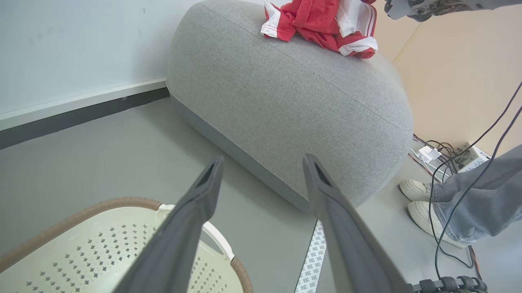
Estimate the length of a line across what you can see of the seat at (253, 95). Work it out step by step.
True span: about 53.7 cm
Edges: (168, 59), (403, 158)
Span in pixels = sqrt((403 - 168)^2 + (158 - 59)^2) = 255 px
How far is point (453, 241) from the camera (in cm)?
62.8
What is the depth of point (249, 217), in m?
0.455
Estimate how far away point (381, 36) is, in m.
1.089
